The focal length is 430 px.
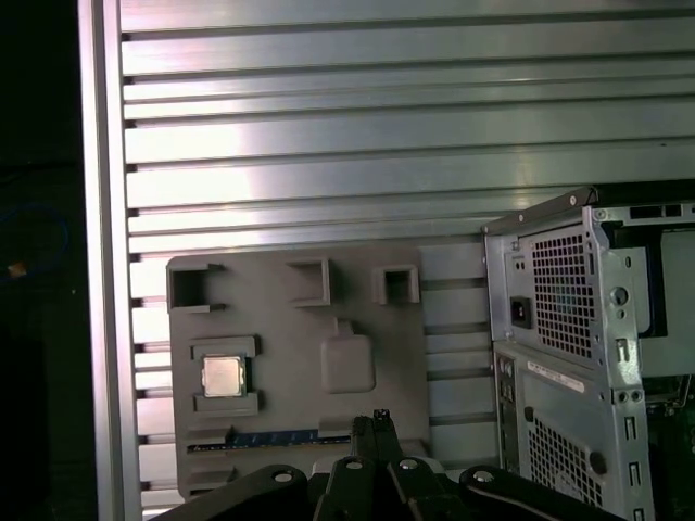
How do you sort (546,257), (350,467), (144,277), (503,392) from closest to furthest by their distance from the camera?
(350,467) → (546,257) → (503,392) → (144,277)

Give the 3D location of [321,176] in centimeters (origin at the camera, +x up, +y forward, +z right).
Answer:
(8.2, 38.6, -2.1)

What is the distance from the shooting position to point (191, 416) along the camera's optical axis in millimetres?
365

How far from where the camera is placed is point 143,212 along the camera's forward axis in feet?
1.263

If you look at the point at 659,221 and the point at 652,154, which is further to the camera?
the point at 652,154

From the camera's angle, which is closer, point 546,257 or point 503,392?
point 546,257

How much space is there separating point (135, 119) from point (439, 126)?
276 mm

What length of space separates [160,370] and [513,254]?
12.56 inches

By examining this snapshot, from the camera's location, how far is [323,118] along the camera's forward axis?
38.8 cm

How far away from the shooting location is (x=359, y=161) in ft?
1.268

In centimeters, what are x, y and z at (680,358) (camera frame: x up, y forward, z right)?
(-4.8, 22.4, 17.6)

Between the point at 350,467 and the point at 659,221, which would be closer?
the point at 350,467

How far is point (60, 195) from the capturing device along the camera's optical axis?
1.245 metres

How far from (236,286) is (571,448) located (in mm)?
276

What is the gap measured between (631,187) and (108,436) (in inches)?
16.97

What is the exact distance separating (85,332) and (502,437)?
1.235 meters

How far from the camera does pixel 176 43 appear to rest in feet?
1.275

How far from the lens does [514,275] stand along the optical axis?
355mm

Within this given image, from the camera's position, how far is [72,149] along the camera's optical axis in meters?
1.251

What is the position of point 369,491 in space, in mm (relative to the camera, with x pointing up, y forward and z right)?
(-51, 98, 5)

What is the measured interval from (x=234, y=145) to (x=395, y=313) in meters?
0.208

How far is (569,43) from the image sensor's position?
0.391 m

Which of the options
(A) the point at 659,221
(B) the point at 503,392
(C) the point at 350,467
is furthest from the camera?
(B) the point at 503,392
